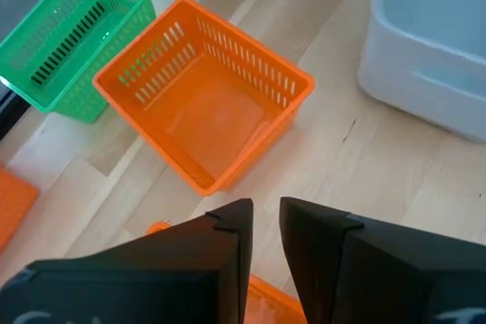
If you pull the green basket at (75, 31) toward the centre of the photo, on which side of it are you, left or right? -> right
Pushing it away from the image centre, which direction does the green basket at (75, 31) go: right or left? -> left
